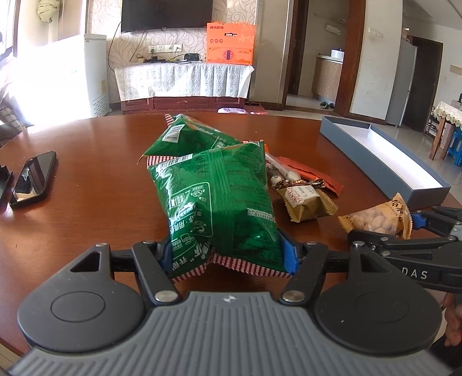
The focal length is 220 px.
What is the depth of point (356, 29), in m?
1.904
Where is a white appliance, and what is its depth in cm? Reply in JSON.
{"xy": [61, 80], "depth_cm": 125.9}
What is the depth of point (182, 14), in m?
1.617
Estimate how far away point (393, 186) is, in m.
0.267
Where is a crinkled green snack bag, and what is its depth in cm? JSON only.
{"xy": [215, 201], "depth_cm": 11.9}
